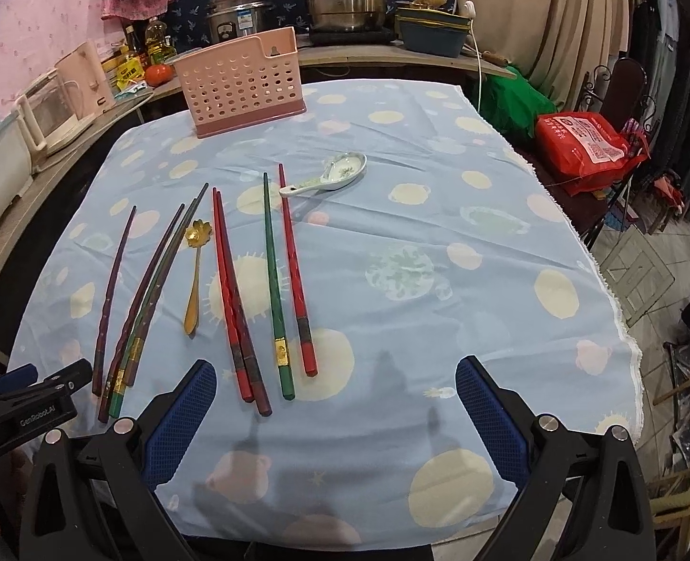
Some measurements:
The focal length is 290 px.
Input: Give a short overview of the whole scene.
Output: A table holds red, green and dark chopsticks along with two spoons, and a pink perforated basket stands at its far edge. Behind it is a counter with pots, bottles and kitchen appliances, while a red bag rests on a chair to the right. Black gripper jaws with blue pads reach in from the bottom of the view.
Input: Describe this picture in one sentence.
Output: Several chopsticks, a gold spoon and a white spoon lie on a cloth-covered table, with a pink basket at the back and gripper jaws in the foreground.
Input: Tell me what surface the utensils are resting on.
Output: They are on a table covered with a light blue patterned cloth.
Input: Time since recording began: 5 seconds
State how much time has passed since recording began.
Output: 5 seconds
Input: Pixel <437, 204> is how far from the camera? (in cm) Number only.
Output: 26.5
